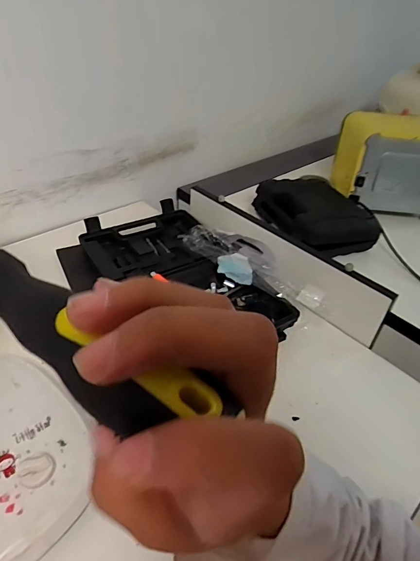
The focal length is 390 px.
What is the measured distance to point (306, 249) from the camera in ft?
1.895

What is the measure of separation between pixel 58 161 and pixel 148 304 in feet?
2.181

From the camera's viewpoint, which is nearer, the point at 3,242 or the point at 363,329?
the point at 363,329

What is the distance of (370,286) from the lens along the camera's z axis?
1.715ft

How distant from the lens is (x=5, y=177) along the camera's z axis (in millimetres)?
647

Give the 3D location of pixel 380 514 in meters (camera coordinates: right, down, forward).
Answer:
(0.133, 0.182, 0.303)

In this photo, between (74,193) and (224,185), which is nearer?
(74,193)

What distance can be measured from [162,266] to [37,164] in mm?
285

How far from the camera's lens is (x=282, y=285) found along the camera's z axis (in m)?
0.570

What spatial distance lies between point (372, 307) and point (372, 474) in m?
0.211

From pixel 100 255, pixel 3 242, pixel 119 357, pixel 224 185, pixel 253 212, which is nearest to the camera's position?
pixel 119 357

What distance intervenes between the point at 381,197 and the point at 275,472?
0.876 m

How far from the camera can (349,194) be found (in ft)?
2.691

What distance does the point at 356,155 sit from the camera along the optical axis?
0.813 metres

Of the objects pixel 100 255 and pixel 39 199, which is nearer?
pixel 100 255

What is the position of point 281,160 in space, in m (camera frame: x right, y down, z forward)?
(0.214, -0.358, 1.163)

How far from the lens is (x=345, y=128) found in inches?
35.78

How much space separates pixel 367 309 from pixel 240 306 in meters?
0.178

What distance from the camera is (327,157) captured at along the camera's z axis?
1032 millimetres

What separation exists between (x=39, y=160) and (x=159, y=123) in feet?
0.810

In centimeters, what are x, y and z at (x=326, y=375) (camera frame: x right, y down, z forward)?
(15.4, 12.5, 51.1)

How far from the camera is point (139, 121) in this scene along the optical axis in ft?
2.460

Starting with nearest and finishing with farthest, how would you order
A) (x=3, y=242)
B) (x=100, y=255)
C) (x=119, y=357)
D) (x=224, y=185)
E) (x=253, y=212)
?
(x=119, y=357)
(x=100, y=255)
(x=3, y=242)
(x=253, y=212)
(x=224, y=185)
